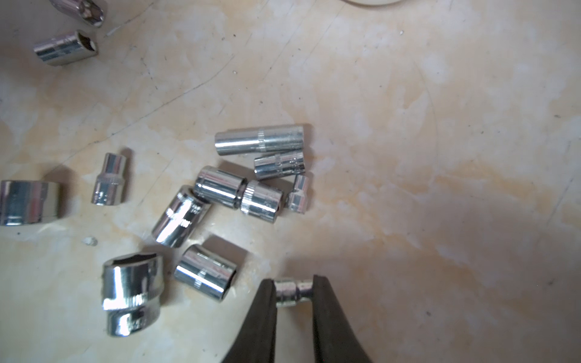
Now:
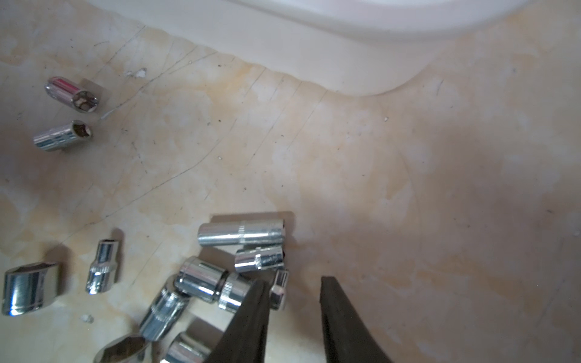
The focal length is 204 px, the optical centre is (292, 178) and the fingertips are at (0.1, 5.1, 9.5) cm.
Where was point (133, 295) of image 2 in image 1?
[142, 215]
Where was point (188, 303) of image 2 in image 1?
[205, 211]
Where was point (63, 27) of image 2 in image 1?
out of view
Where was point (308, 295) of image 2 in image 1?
[326, 206]
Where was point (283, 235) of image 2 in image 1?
[303, 142]
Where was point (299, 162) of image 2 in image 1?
[317, 75]
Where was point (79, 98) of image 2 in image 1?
[84, 10]
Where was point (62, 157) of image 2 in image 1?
[63, 74]
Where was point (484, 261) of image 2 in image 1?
[498, 164]
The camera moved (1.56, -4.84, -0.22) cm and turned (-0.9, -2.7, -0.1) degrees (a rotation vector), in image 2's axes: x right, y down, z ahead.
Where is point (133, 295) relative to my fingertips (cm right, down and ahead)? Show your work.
Same point in image 1: (142, 215)
Lens distortion: small
Corrected for the turn = (142, 215) rotated by (0.9, 2.7, 0.1) degrees = (157, 210)
Shift in y = 210 − 295 = -85 px
Pixels from centre = 210 − 178 = 32 px
Depth = (focal length × move down − pixels from centre × move ahead) / shift = (204 × (-4.84) − 32 × (-0.22)) / (-85) = (-987.36 − (-7.04)) / (-85) = -980.32 / (-85) = 11.5 cm
Right of the camera ≈ -9.0 cm
Down from the camera ≈ 6.2 cm
Offset = (right, down, depth) − fingertips = (-9.0, 6.2, 11.5) − (0.1, 5.1, 9.5) = (-9.1, 1.1, 2.0) cm
Between the fingers? no
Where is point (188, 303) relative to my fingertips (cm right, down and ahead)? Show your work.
Same point in image 1: (205, 211)
Lens distortion: small
Corrected for the turn = (205, 211) rotated by (0.9, 2.7, 0.1) degrees = (216, 207)
Shift in y = 207 − 303 = -96 px
Pixels from centre = 207 − 178 = 29 px
Depth = (focal length × move down − pixels from centre × move ahead) / shift = (204 × (-4.84) − 29 × (-0.22)) / (-96) = (-987.36 − (-6.38)) / (-96) = -980.98 / (-96) = 10.2 cm
Right of the camera ≈ -5.2 cm
Down from the camera ≈ 5.9 cm
Offset = (right, down, depth) − fingertips = (-5.2, 5.9, 10.2) − (0.1, 5.1, 9.5) = (-5.3, 0.8, 0.7) cm
Between the fingers? no
